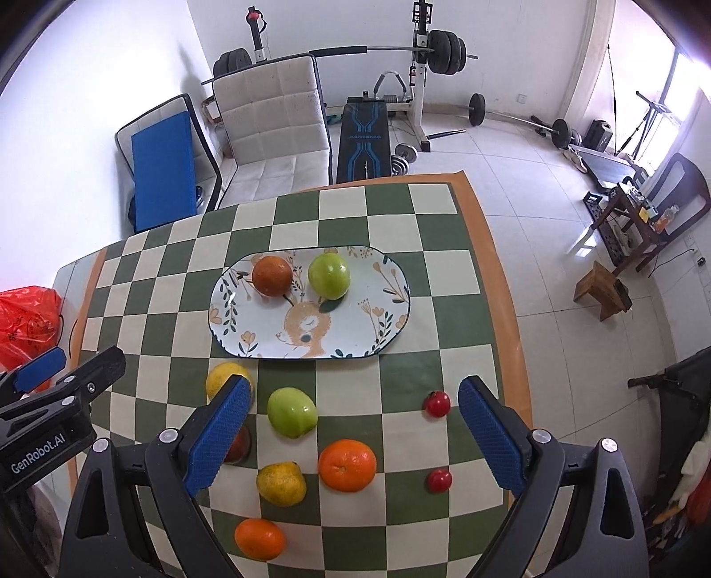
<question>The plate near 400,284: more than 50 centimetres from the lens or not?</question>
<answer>No.</answer>
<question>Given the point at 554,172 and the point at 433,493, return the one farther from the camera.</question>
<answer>The point at 554,172.</answer>
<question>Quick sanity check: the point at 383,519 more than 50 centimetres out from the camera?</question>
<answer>No.</answer>
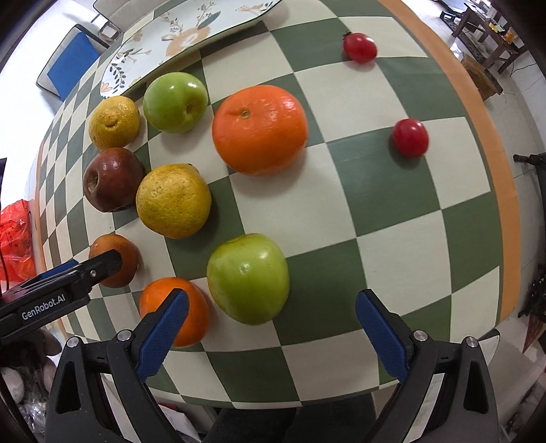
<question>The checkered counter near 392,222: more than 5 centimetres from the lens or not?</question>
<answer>Yes.</answer>
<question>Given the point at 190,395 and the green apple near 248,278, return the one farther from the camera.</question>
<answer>The point at 190,395.</answer>
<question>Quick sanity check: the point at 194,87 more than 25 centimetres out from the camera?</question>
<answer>No.</answer>
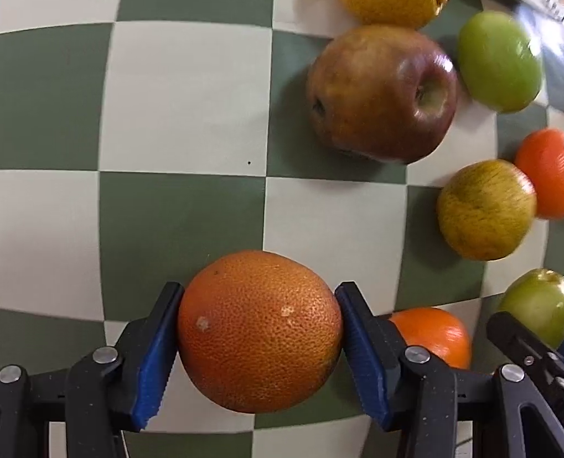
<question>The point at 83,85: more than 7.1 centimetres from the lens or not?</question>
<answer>Yes.</answer>
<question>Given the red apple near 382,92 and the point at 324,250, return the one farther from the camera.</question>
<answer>The point at 324,250.</answer>
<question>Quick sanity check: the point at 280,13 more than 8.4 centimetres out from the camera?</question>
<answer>Yes.</answer>
